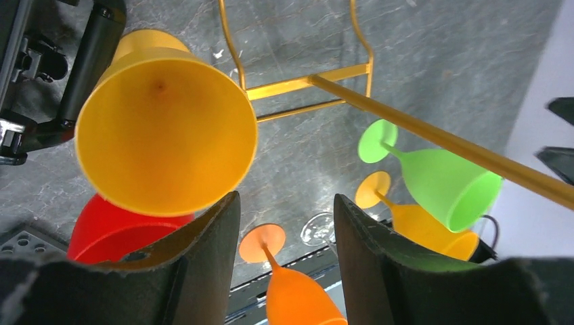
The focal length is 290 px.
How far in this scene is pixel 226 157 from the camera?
17.6 centimetres

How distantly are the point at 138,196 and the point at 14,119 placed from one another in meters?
0.127

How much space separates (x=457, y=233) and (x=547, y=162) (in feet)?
0.454

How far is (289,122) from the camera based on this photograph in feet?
1.193

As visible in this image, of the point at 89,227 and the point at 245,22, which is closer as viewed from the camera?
the point at 89,227

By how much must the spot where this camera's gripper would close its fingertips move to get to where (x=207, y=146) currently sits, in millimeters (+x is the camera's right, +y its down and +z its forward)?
(-52, -29, 39)

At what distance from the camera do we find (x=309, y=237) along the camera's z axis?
492 mm

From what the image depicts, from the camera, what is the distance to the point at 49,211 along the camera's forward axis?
11.27 inches

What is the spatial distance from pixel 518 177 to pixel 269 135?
25.9cm

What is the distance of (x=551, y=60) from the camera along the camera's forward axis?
0.550 meters

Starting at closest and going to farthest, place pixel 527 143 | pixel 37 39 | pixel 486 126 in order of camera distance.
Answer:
1. pixel 37 39
2. pixel 486 126
3. pixel 527 143

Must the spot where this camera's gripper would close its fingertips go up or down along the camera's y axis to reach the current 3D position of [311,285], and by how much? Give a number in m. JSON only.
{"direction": "down", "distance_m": 0.128}

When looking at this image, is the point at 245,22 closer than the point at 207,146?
No

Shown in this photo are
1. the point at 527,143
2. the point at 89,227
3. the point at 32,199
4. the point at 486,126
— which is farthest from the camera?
the point at 527,143

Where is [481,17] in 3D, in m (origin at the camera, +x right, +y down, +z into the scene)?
(0.281, -0.215, 0.428)

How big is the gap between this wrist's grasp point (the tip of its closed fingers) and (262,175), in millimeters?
238

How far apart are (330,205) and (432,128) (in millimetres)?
305

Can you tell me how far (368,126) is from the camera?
428 millimetres

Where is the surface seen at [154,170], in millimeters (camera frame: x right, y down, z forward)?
(-82, 4, 174)

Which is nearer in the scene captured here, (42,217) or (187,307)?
(187,307)

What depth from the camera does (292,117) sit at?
36.2cm

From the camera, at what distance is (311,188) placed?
0.436 m

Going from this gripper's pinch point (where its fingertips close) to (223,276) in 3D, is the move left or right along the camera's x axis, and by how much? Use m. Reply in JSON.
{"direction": "left", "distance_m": 0.023}

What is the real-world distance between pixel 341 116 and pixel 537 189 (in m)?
0.271

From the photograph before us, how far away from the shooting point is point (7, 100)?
0.632ft

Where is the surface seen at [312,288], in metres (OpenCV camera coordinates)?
(0.024, 0.148, 0.345)

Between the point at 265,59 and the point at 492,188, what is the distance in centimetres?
29.8
